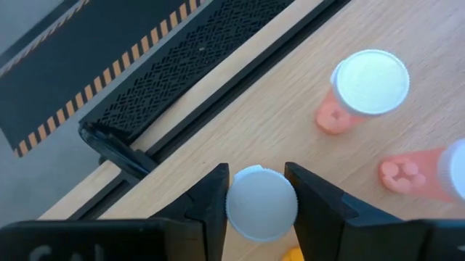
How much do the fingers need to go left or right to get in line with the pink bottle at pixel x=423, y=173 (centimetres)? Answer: For the pink bottle at pixel x=423, y=173: 8.1 cm right.
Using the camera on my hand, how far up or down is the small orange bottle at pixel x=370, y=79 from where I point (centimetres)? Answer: Nudge it 4.4 cm up.
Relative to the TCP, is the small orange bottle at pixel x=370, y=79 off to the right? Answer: yes
